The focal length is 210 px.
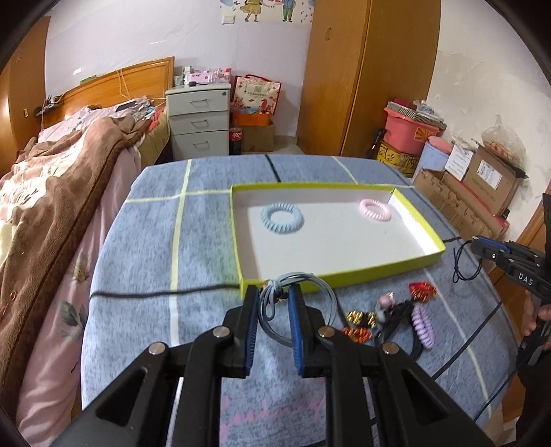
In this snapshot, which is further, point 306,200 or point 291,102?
point 291,102

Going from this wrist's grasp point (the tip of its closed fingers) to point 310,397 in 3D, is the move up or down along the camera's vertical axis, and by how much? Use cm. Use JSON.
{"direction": "down", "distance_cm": 9.4}

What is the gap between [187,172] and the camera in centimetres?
34.6

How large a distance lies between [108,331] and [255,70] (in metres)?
1.820

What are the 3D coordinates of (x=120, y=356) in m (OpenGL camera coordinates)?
(-0.133, -0.105, -0.127)

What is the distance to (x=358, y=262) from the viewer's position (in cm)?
23.7

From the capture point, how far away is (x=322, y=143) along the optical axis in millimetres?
1287

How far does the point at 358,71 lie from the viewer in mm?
760

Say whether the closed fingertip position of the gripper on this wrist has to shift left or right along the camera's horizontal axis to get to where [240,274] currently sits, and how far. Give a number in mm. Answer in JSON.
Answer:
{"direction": "left", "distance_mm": 26}

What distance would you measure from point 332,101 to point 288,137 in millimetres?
770

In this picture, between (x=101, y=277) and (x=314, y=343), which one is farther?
(x=101, y=277)

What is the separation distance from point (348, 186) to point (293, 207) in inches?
4.00

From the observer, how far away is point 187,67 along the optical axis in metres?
1.127

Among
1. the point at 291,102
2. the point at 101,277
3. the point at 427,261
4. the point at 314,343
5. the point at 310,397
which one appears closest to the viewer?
the point at 314,343

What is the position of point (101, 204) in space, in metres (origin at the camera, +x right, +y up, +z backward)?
(-0.473, 0.090, -0.438)

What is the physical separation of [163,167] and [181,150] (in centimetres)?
104.6

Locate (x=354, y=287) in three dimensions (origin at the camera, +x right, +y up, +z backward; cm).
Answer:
(8.8, -5.6, -21.2)

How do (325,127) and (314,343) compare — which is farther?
(325,127)

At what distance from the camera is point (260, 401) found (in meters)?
0.127

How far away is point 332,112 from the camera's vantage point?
1091mm

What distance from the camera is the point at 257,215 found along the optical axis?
27.9cm

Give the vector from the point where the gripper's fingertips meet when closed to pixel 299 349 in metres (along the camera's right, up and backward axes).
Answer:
(0.010, -0.007, 0.061)

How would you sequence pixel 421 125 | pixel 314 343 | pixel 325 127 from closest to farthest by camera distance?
pixel 314 343, pixel 421 125, pixel 325 127

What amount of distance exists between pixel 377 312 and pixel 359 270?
47 millimetres

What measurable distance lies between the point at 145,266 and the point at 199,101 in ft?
3.941

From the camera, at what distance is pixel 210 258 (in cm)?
22.2

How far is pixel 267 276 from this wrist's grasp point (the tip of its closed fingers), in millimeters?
83
